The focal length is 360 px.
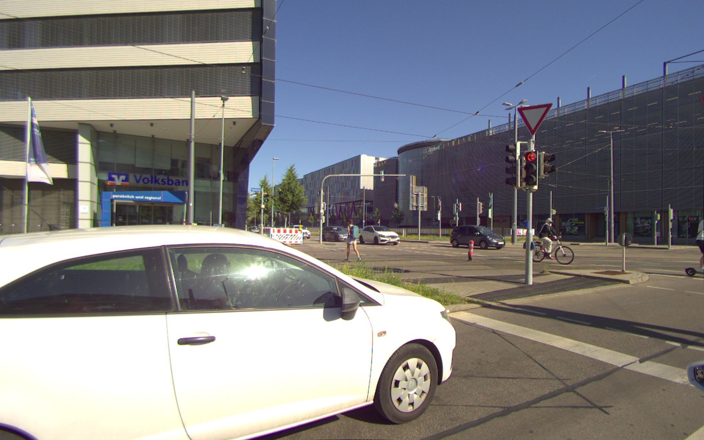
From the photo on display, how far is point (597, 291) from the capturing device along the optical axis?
26.1 ft

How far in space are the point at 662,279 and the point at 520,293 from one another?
17.9ft

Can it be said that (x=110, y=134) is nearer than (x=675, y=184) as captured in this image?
Yes

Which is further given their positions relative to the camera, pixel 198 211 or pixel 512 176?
pixel 198 211

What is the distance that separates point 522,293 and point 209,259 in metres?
6.85

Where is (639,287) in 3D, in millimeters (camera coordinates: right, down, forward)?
(6657, 1461, 8445)

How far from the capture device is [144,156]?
30.6m

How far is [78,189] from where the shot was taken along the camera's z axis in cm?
2679

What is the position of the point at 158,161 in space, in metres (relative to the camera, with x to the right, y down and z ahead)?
(-16.86, -5.03, 31.06)

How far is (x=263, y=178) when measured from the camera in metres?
45.0

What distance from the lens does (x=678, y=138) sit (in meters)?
58.3

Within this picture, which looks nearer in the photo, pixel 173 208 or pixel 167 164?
pixel 167 164

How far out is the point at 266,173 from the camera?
45040mm

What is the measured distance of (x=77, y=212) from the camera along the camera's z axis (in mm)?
26908

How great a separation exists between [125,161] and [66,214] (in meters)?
6.46

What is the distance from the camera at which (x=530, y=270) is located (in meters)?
11.0

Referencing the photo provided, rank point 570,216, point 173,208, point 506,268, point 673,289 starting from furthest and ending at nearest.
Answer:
point 570,216 → point 173,208 → point 506,268 → point 673,289

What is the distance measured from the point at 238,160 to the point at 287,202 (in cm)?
675

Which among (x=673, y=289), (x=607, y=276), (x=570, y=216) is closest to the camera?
(x=673, y=289)

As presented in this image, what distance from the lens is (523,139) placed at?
9.14m

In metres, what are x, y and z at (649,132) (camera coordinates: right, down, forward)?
(43.85, -12.86, 53.75)

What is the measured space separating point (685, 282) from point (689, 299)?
276cm

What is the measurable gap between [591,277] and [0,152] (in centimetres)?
3761
